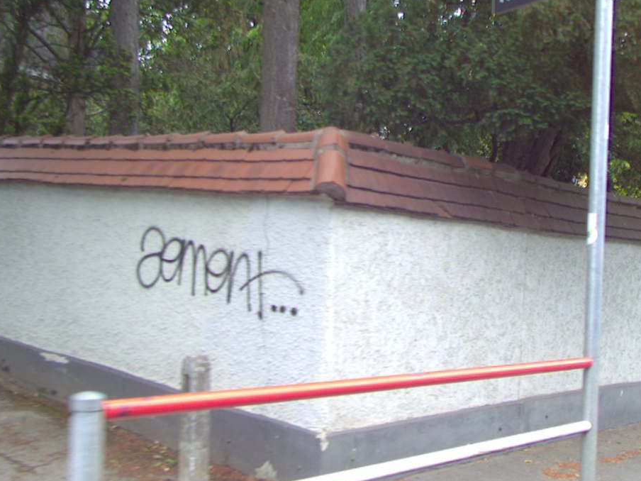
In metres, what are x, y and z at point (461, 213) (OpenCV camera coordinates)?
(1.02, -0.19, 5.16)

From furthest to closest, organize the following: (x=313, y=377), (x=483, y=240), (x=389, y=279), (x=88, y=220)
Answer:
(x=88, y=220) → (x=483, y=240) → (x=389, y=279) → (x=313, y=377)

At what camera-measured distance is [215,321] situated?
494 cm

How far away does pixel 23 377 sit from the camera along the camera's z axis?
633 centimetres

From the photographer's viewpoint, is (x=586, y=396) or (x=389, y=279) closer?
(x=389, y=279)

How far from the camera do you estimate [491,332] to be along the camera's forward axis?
552 centimetres

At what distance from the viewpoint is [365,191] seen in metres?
4.48

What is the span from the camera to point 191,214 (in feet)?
16.7

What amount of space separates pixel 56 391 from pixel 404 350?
10.3ft

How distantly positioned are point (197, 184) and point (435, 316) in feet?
6.26

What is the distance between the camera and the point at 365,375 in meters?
4.58

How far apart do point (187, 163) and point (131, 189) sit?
664 mm

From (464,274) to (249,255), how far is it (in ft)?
5.46

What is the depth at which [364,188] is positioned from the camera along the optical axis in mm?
4507

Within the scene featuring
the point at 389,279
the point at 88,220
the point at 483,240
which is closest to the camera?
the point at 389,279

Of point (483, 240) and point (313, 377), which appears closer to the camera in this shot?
point (313, 377)

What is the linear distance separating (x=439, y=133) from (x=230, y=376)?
94.5 inches

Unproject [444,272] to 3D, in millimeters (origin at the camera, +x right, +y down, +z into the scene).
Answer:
(904, 230, 5114)

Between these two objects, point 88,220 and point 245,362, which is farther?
point 88,220

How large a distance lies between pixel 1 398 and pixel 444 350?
12.2 ft

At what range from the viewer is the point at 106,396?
5.58 meters

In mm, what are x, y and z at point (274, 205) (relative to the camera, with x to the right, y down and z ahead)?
(-306, -219, 4628)

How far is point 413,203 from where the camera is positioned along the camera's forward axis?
478 centimetres
